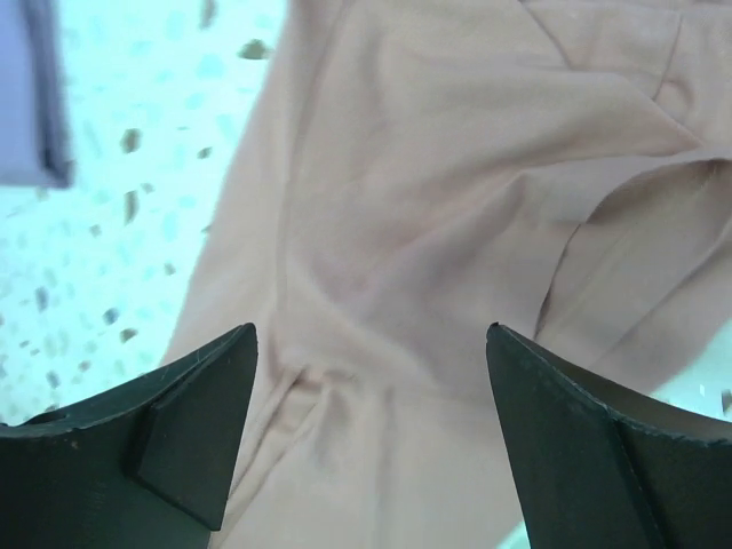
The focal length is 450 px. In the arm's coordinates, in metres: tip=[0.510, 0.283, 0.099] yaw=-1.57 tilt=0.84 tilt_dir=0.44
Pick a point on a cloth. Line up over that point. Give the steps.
Cloth: pixel (455, 166)
Spot straight below the gripper: (444, 296)
Offset right in the image ≈ 0.005 m
Offset up in the image ≈ 0.063 m
Image right, in the arm's axes = (cos(yaw), sin(yaw)) = (cos(-1.57), sin(-1.57)) = (0.001, -1.000)
Image up, in the arm's axes = (-sin(yaw), cos(yaw)) = (1.000, 0.001)
Move = offset right × image right + offset up × image up = 0.005 × (0.001, -1.000) + 0.063 × (1.000, 0.001) = (0.063, -0.005) m
New position = tip + move = (0.510, 0.283) + (0.063, -0.005) = (0.573, 0.278) m
Length of the move = √(0.063² + (-0.005)²) = 0.063 m
Lined up before moving (within 0.02 m)? 0.063 ≥ 0.02, so no
